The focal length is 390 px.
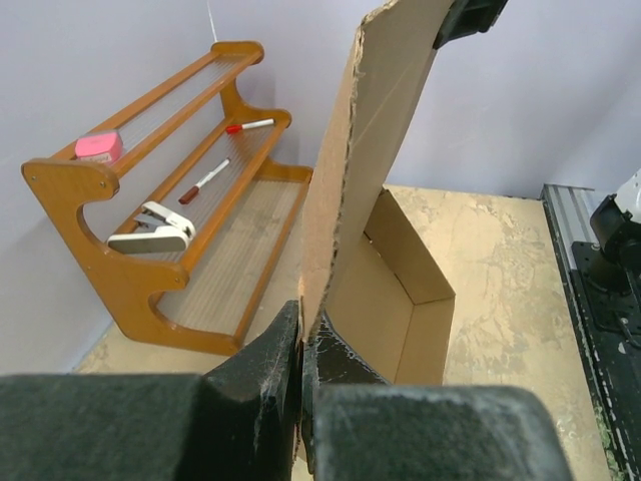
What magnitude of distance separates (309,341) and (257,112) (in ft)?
2.62

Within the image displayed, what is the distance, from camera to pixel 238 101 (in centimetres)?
82.2

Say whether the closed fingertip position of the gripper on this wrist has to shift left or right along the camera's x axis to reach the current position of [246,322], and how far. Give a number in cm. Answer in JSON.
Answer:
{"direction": "left", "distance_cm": 11.1}

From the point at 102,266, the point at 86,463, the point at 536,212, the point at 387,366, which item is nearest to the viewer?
the point at 86,463

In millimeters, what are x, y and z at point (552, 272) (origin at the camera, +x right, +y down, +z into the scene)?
(392, 49, 668)

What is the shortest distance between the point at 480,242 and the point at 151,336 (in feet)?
1.94

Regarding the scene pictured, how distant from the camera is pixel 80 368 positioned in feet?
1.86

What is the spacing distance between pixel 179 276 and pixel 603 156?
0.84 meters

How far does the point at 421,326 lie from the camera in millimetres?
487

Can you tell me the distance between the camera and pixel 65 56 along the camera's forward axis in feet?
1.68

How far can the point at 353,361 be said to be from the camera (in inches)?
3.41

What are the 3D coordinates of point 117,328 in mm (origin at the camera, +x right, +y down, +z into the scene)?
(-333, 135, 619)

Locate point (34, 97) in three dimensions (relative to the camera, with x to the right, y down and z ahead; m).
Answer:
(-0.363, -0.182, 0.480)

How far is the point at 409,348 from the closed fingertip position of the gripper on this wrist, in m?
0.36

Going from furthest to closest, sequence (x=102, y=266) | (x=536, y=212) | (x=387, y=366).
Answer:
1. (x=536, y=212)
2. (x=102, y=266)
3. (x=387, y=366)

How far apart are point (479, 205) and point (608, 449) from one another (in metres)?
0.49

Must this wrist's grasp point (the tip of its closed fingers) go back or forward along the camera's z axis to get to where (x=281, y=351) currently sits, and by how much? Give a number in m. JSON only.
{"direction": "back", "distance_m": 0.055}

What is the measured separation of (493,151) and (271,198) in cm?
49.6

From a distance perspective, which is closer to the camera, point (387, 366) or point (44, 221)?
point (387, 366)

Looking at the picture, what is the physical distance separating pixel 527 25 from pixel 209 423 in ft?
2.76

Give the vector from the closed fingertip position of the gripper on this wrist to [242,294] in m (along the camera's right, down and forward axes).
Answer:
(-0.133, 0.061, 0.516)

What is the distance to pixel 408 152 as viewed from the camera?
2.920 feet

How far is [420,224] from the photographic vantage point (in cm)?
78.6

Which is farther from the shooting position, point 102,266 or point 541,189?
point 541,189

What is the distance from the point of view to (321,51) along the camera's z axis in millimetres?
794

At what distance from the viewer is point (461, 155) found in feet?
2.83
